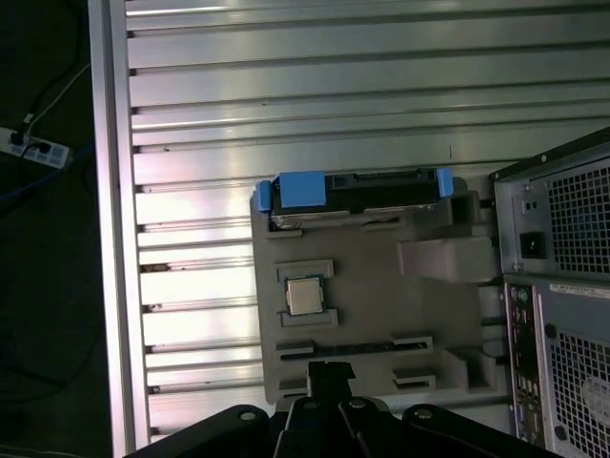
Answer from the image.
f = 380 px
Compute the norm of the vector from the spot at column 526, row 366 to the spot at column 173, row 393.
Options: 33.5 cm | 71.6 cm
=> 33.5 cm
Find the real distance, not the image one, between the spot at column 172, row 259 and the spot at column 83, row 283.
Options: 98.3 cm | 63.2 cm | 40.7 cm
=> 98.3 cm
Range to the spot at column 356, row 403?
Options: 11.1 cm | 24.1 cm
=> 11.1 cm
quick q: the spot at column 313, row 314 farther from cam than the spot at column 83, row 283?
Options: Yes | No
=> No
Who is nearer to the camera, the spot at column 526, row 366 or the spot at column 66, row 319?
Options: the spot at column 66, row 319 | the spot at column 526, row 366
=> the spot at column 526, row 366
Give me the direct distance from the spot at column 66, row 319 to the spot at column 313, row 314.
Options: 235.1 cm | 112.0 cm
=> 112.0 cm
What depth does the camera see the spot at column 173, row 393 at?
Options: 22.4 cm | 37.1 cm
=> 37.1 cm
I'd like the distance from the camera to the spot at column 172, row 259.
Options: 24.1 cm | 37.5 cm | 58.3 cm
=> 37.5 cm
